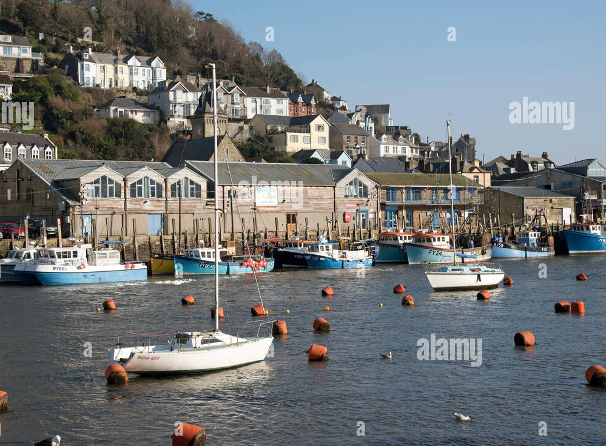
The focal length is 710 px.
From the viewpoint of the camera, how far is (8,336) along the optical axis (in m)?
31.5

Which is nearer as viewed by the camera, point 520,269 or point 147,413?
point 147,413

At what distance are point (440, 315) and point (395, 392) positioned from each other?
1597cm

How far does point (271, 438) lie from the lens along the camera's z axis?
18360mm

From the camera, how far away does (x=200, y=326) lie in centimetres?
3383

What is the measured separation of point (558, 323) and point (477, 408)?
16.6 metres

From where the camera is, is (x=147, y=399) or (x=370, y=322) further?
(x=370, y=322)

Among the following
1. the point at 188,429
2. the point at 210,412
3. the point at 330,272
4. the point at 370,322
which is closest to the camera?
the point at 188,429

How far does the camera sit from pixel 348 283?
5413 cm

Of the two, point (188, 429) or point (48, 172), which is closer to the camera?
point (188, 429)

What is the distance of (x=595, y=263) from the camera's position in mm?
71463

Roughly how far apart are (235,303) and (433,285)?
13.3 m

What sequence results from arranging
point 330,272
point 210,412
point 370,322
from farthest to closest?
point 330,272
point 370,322
point 210,412

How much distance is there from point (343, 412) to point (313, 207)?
191 ft

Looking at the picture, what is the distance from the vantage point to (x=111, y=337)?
31.1 meters

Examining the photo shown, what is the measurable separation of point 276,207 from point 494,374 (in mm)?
51290

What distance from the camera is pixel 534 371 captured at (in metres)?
25.7

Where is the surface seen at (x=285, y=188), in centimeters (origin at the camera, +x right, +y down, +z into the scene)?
(-188, -368, 7592)

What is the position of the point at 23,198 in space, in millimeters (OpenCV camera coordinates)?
(-26452, -2357, 66480)

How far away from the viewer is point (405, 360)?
2735 centimetres

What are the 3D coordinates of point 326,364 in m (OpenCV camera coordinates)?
(0.84, 5.21, 26.38)

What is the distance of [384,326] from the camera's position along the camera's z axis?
115ft

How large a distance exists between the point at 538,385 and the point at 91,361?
16031mm
